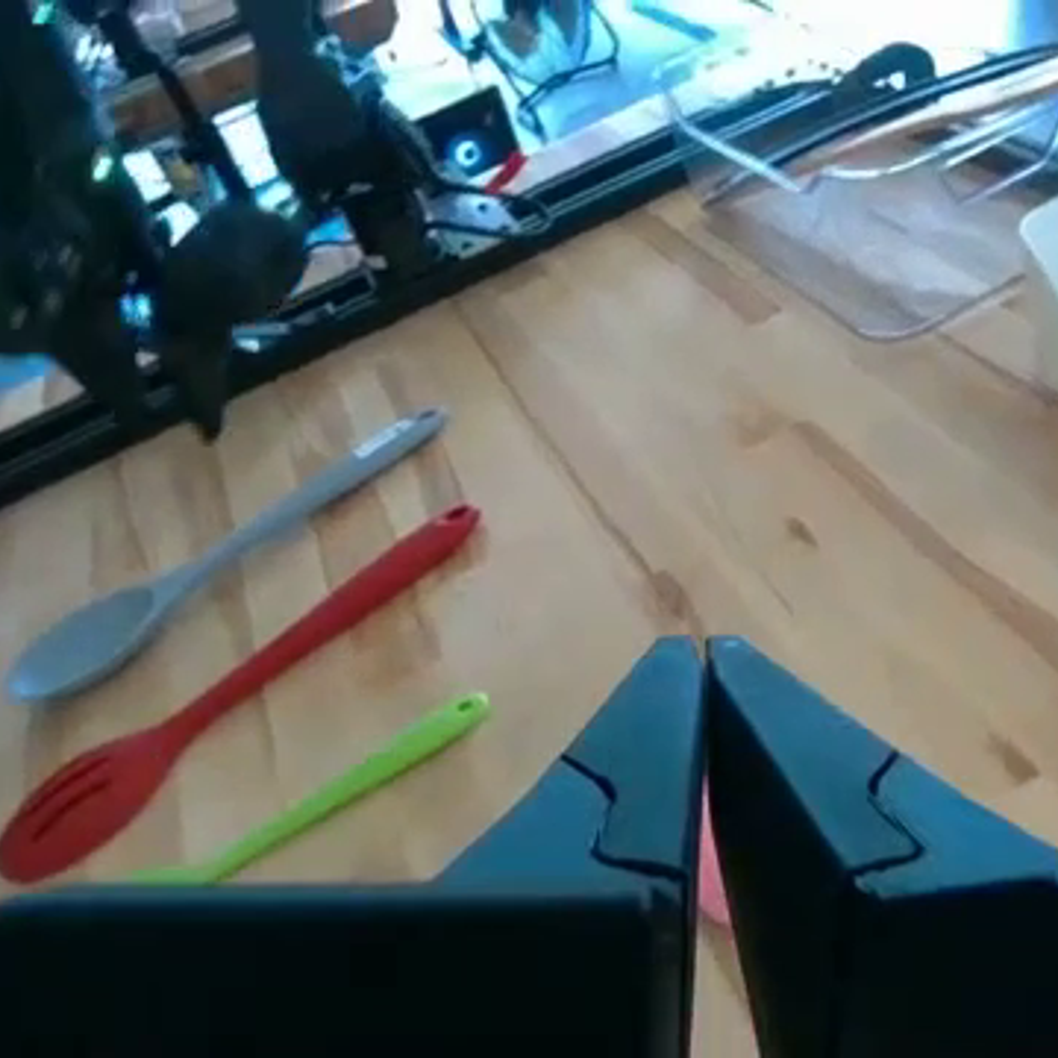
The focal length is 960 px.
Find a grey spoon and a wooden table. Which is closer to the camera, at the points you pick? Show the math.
Grey spoon: pixel (221, 553), depth ~ 54.2 cm
Wooden table: pixel (871, 559), depth ~ 42.5 cm
Compare the depths: 42.5 < 54.2
Closer to the camera: wooden table
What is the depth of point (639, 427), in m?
0.537
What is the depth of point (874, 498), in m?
0.451
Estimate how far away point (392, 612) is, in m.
0.482
